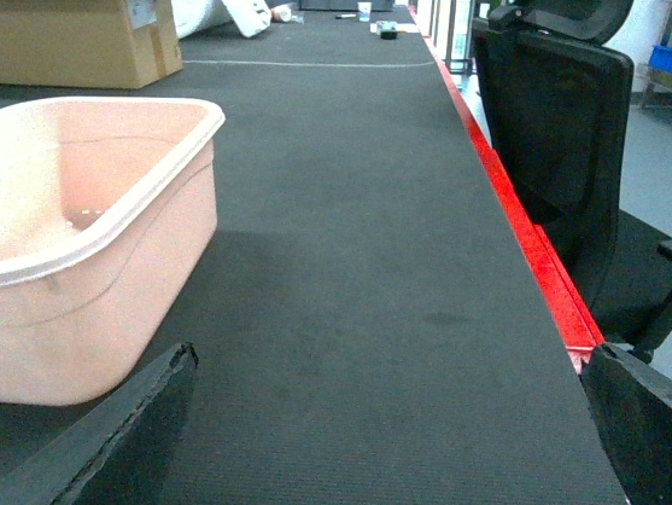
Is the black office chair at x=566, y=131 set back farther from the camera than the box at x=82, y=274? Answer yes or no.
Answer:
yes
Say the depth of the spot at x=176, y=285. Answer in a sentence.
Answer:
The spot at x=176, y=285 sits about 0.451 metres away.
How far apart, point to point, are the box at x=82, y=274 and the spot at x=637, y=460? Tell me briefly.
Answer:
Close to 0.289 metres.
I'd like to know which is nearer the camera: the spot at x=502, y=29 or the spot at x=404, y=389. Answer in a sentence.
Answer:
The spot at x=404, y=389 is nearer the lens.
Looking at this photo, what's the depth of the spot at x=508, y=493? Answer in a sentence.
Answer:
The camera is 0.300 metres from the spot at x=508, y=493.
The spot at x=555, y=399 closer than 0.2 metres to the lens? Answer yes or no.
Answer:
no
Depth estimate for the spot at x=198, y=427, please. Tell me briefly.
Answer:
Roughly 0.344 metres.
